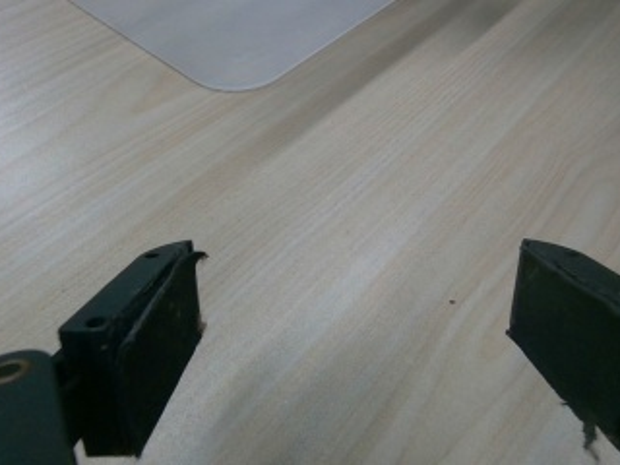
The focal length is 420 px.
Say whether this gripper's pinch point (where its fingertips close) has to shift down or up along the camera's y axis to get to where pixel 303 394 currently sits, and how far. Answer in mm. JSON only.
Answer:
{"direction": "down", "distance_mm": 41}

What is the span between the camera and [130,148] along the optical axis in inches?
7.17

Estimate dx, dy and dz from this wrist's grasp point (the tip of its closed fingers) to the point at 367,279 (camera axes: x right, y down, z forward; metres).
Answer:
(0.007, 0.009, 0.035)

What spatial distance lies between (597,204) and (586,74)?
0.090 metres

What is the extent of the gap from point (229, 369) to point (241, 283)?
0.096 ft

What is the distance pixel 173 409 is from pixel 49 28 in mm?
220

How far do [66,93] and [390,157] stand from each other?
0.508 feet

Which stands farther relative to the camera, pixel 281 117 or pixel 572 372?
pixel 281 117

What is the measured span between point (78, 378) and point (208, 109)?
0.154 meters

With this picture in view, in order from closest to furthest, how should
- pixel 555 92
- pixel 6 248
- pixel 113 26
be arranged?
1. pixel 6 248
2. pixel 555 92
3. pixel 113 26

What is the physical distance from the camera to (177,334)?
3.37 inches

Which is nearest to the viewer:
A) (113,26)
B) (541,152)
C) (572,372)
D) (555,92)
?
(572,372)

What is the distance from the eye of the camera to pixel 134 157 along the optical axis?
0.589ft

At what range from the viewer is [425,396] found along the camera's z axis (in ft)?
0.415

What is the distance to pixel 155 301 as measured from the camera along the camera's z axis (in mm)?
76

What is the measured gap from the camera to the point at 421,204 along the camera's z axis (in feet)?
0.548

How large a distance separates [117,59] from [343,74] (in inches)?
4.56

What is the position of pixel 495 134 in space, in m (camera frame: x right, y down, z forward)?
(0.085, -0.045, 0.189)

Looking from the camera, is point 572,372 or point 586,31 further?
point 586,31

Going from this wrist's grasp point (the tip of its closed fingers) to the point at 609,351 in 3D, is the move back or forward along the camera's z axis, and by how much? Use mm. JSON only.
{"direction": "back", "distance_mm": 46}

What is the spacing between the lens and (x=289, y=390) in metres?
0.127

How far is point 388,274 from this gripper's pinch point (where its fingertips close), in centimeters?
4.0

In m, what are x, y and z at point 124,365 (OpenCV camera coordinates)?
(-0.028, 0.020, 0.066)

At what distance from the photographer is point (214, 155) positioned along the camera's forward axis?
0.592 ft

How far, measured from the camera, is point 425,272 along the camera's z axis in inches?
5.92

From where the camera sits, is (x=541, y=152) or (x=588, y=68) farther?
(x=588, y=68)

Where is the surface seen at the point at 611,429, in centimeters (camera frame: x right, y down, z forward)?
(5.0, 3.2, 6.7)
